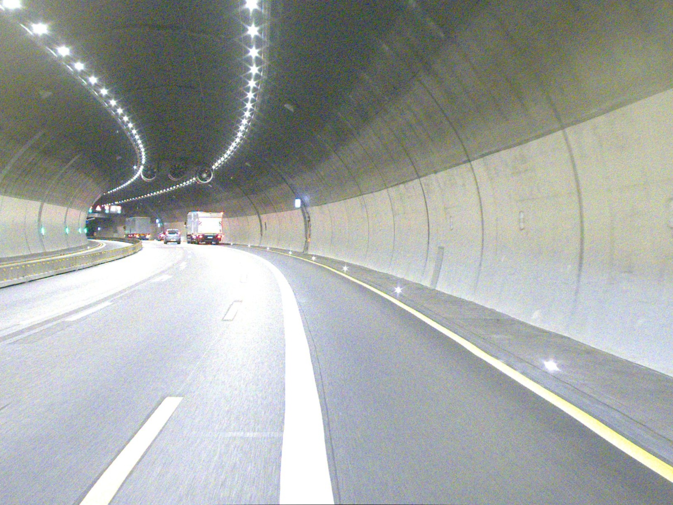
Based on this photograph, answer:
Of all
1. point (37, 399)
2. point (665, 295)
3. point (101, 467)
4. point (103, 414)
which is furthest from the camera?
point (665, 295)

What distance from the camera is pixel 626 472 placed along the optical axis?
31.3 feet

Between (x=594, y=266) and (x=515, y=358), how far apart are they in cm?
373

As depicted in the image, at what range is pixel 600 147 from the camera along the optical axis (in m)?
19.4

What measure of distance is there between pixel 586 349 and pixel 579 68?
12.1ft

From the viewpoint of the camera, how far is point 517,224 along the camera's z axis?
1093 inches

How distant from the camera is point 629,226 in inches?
726

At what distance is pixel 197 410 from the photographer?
40.9 ft

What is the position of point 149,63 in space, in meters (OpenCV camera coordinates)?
(-7.36, -7.40, 56.71)

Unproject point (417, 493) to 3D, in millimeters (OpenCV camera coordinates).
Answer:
(487, 1436, 8659)

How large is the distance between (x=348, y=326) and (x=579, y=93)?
645 cm

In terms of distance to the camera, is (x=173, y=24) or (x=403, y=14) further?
(x=173, y=24)

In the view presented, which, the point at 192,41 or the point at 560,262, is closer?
the point at 560,262

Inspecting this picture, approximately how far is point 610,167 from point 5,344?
27.5 feet

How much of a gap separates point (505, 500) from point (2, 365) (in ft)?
30.2

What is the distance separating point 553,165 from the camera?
75.8 feet

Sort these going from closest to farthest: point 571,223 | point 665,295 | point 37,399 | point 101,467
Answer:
1. point 101,467
2. point 37,399
3. point 665,295
4. point 571,223

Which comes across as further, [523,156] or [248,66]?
[248,66]

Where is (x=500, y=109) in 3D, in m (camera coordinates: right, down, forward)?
(2.92, -2.52, 25.67)

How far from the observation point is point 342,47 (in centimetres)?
3706

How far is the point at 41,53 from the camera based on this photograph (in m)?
47.3

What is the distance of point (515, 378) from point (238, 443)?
562cm

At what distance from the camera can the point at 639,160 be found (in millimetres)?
17500
